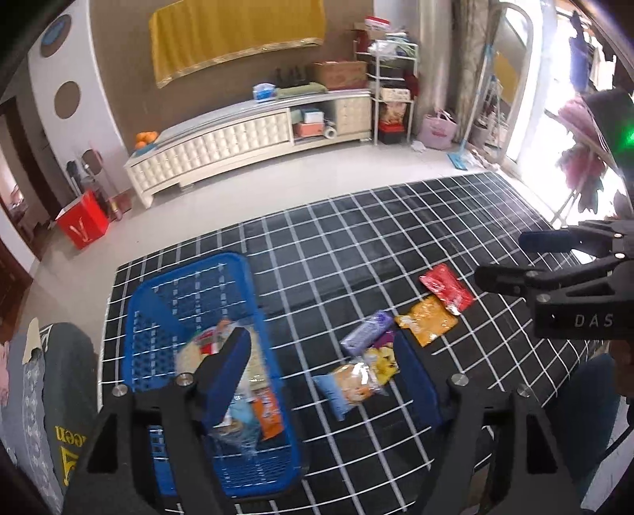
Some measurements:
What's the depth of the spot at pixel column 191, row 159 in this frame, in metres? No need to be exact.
approx. 1.29 m
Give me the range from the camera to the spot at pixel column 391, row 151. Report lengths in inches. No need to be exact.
approx. 61 in
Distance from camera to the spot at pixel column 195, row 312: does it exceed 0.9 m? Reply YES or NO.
NO
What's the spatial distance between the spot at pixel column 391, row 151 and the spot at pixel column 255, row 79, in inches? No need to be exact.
approx. 44 in
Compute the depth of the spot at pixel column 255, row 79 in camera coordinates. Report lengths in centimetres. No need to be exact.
approx. 129 cm
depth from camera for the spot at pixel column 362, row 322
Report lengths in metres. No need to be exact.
approx. 0.34 m
